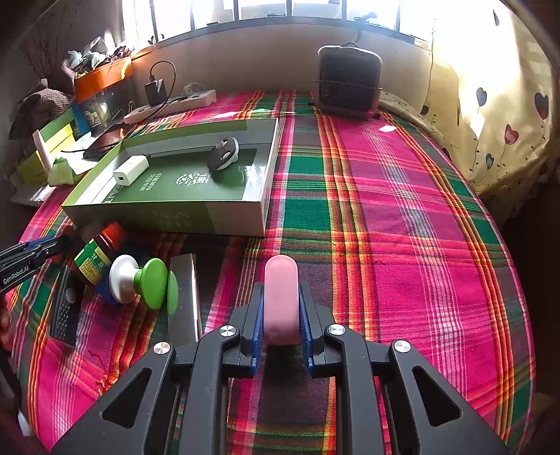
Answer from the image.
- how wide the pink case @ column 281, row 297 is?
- It measures about 0.017 m.
